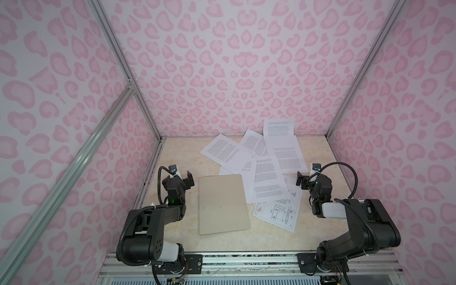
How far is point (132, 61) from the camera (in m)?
0.877
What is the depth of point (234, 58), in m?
0.888
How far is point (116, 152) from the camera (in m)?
0.855
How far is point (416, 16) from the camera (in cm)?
65.7
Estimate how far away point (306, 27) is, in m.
0.789
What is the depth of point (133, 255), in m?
0.428
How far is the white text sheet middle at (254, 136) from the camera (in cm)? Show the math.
Edges: (244, 134), (264, 138)
Actual span: about 14.0 cm
Span in pixels = sqrt((264 - 244)^2 + (138 - 134)^2) = 20 px
Focal length: about 180 px
Distance from the camera = focal length * actual span / span in pixels = 180 * 14.0 / 20 = 126.0 cm
